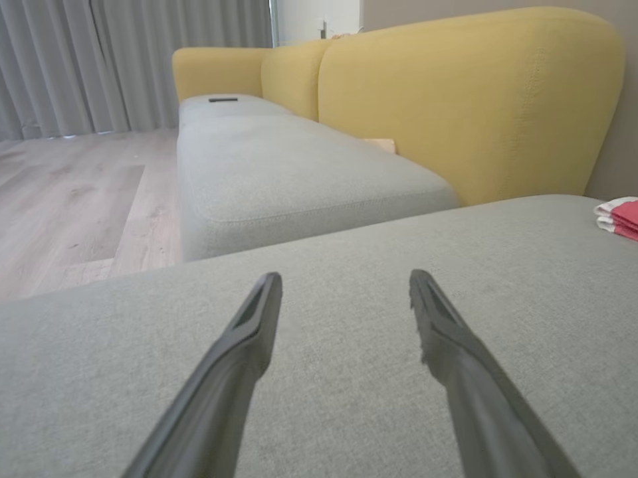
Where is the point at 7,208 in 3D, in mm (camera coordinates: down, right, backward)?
(-143, -1439, -1551)

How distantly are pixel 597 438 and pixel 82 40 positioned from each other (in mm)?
3944

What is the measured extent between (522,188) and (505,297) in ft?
1.68

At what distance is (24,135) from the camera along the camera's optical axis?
3030 mm

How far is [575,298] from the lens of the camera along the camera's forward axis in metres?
0.26

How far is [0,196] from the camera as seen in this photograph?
168.1 cm

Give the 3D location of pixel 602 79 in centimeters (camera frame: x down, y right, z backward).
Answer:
(-32.2, 56.6, -59.9)

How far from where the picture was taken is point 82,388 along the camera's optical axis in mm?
201

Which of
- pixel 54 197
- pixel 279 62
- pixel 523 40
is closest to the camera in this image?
pixel 523 40

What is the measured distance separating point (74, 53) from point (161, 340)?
377.0 centimetres

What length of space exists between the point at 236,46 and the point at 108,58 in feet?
3.77

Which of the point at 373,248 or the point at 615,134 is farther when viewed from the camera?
the point at 615,134

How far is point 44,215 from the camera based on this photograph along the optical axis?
1.46m

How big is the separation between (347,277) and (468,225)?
0.21m

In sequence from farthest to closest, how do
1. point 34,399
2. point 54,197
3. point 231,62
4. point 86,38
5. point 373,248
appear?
point 86,38
point 231,62
point 54,197
point 373,248
point 34,399

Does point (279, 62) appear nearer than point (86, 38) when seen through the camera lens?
Yes

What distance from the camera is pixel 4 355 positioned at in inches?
9.13

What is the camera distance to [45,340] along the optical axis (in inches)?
9.60

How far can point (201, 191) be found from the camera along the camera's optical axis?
644 mm

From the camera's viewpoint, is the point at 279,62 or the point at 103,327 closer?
the point at 103,327

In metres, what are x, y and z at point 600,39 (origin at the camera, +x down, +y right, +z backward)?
(-0.386, 0.538, -0.573)

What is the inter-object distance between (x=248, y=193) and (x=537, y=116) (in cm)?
56.5

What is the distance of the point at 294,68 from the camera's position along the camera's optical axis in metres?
1.80
